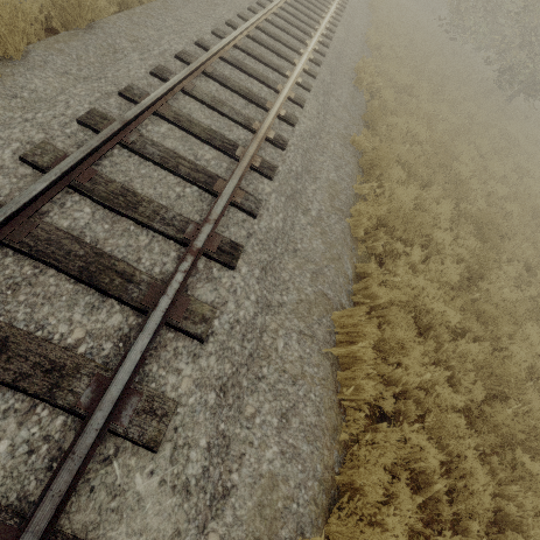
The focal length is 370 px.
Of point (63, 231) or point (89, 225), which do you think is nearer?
point (63, 231)

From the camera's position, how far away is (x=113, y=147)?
14.7 feet

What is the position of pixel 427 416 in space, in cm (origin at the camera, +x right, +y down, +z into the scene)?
(192, 179, 469)

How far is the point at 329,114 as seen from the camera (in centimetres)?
849

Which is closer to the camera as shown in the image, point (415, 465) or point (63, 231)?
point (63, 231)

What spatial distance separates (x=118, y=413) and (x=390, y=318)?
12.7 feet

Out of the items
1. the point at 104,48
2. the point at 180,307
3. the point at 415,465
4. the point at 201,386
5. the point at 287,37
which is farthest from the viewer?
the point at 287,37

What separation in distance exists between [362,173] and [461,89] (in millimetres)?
13251

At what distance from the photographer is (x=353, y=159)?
771 centimetres

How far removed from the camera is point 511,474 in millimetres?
4943

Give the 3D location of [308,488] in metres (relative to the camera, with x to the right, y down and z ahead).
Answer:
(0.33, 1.89, 3.31)

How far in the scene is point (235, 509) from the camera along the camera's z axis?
2934mm

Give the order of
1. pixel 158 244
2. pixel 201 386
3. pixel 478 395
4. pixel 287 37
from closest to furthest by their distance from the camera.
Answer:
pixel 201 386 → pixel 158 244 → pixel 478 395 → pixel 287 37

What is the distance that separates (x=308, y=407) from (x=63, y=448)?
7.10 feet

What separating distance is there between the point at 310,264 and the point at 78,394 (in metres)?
3.21

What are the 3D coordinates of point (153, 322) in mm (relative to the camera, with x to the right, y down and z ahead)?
(-980, 435, 3105)

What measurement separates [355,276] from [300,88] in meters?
4.93

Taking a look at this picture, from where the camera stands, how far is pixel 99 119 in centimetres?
457

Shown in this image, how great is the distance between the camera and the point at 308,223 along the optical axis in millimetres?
5603

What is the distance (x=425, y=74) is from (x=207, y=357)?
17.3 meters

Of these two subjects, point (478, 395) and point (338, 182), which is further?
point (338, 182)

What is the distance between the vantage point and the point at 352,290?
5.53 meters

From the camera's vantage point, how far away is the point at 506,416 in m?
4.94
